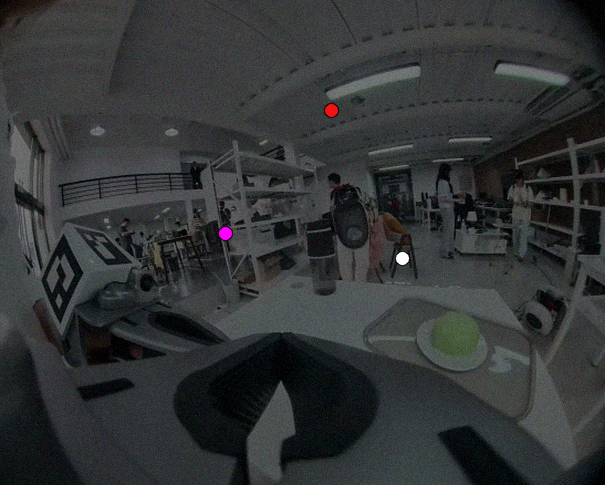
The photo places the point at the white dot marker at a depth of 2.88 meters.
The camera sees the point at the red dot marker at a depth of 2.75 meters.
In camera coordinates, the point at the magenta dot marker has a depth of 2.14 meters.
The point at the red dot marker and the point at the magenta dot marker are 2.95 meters apart.
